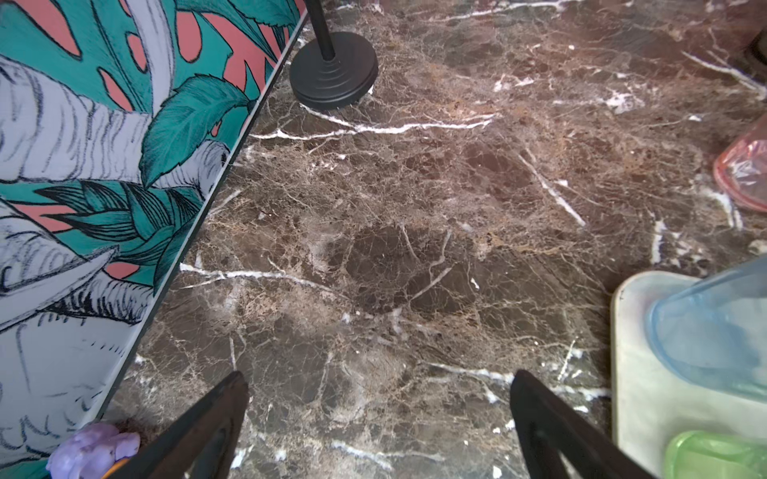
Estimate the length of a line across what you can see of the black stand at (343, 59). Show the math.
True span ≈ 10.6 cm
Endpoints: (299, 50), (378, 67)
Span in pixels = √((378 - 299)² + (67 - 50)²) = 81 px
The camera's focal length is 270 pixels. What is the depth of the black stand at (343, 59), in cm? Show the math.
Distance from the camera = focal length · true span / span in pixels = 270 · 10.6 / 81 = 35.3 cm
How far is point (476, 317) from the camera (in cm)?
22.3
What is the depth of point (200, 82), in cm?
32.4
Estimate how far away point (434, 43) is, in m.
0.346
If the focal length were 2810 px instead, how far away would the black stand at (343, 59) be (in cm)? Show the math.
Distance from the camera = focal length · true span / span in pixels = 2810 · 10.6 / 81 = 367.7 cm
